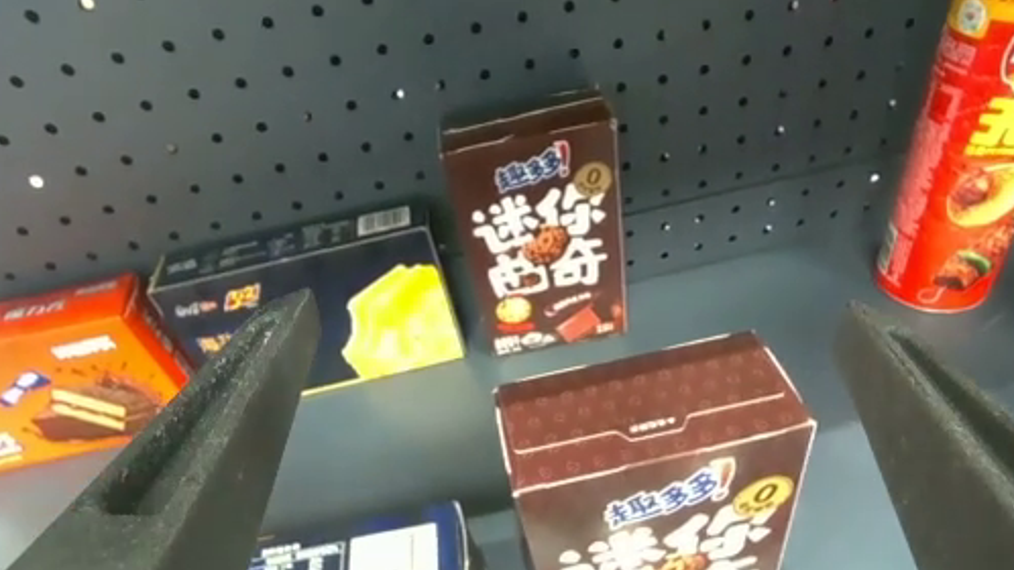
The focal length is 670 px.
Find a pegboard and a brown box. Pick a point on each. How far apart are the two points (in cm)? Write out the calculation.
Pegboard: pixel (123, 123), depth ≈ 33.9 cm
Brown box: pixel (656, 440), depth ≈ 19.4 cm
Gap in the image plane ≈ 28.4 cm
Depth gap = 33.9 - 19.4 = 14.5 cm
Straight-line distance = √(gap in the image plane² + depth gap²) = √(28.4² + 14.5²) = 31.9 cm
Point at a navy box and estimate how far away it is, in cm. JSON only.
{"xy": [363, 257], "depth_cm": 37.8}
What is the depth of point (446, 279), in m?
0.444
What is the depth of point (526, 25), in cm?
34.7
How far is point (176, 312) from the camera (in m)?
0.377
